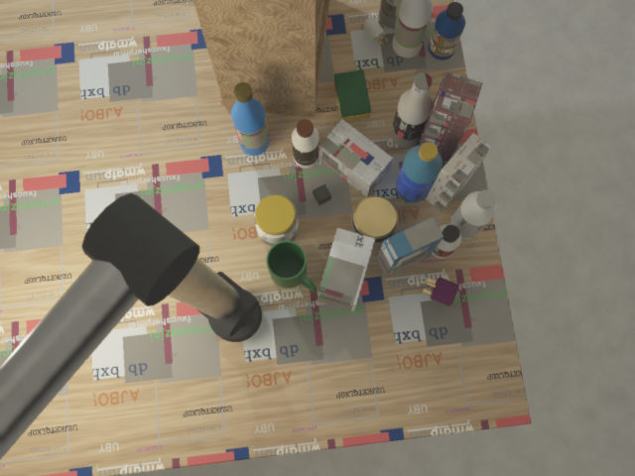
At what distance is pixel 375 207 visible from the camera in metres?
1.329

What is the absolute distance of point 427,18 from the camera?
130.8 cm

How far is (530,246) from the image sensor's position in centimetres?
208.8

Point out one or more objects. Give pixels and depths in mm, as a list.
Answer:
- bottle [446, 32]: 1340 mm
- sponge [352, 95]: 1388 mm

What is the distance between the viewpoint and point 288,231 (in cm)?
126.7

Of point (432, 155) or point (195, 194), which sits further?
point (195, 194)

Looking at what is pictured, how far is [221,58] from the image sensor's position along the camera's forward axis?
120.5 cm

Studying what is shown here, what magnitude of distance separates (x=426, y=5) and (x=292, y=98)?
0.296 m

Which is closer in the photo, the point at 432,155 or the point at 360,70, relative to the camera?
the point at 432,155

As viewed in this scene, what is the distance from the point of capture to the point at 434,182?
1.294 metres

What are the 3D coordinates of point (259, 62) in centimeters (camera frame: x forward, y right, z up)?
(120.7, -9.9, 29.9)

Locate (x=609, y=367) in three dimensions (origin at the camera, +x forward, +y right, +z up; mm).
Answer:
(2006, 830, -368)

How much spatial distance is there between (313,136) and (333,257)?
0.220 meters

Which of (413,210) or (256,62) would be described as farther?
(413,210)

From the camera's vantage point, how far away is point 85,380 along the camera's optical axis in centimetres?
128.7

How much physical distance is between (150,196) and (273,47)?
408 mm

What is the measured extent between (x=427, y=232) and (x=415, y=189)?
0.131 m

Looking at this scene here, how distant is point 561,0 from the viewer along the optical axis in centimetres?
228.1
